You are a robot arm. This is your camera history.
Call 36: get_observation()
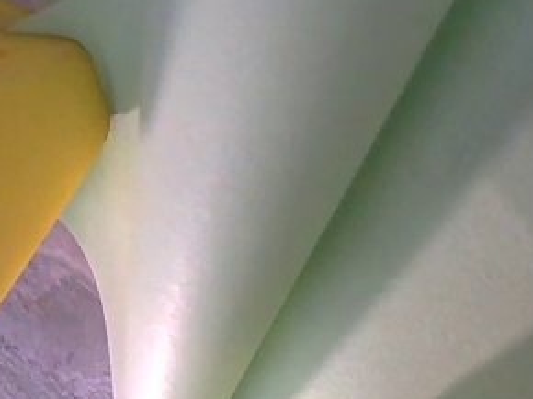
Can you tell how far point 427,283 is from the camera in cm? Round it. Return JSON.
{"value_cm": 8}
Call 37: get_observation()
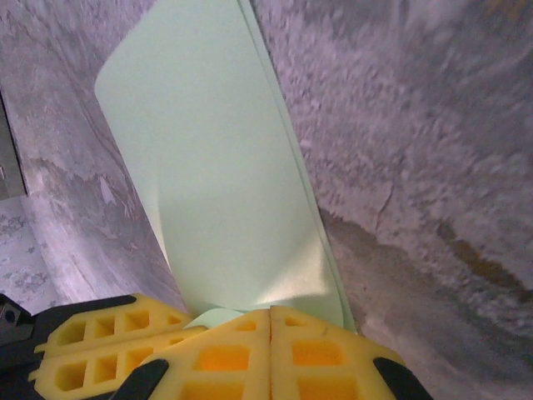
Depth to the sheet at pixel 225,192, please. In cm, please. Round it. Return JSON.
{"value_cm": 10}
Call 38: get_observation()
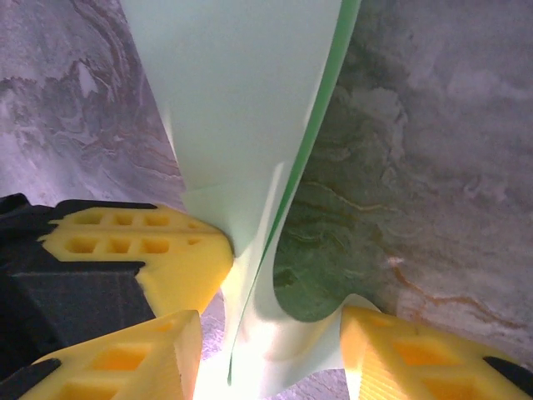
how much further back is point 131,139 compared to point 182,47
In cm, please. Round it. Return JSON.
{"value_cm": 5}
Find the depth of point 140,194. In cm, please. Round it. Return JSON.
{"value_cm": 18}
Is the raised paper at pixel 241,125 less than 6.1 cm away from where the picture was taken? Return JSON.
{"value": false}
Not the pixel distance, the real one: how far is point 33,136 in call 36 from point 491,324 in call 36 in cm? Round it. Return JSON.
{"value_cm": 6}
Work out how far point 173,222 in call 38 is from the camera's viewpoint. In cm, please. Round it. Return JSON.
{"value_cm": 13}
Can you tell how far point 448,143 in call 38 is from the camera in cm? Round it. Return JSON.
{"value_cm": 7}
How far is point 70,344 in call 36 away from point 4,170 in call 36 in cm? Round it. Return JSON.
{"value_cm": 6}
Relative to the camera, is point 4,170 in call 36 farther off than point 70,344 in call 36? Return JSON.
{"value": false}
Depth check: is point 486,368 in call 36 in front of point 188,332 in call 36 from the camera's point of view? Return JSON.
{"value": true}
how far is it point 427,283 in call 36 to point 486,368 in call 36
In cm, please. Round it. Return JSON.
{"value_cm": 1}
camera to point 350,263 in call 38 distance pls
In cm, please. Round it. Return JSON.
{"value_cm": 10}
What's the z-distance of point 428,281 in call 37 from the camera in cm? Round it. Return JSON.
{"value_cm": 6}
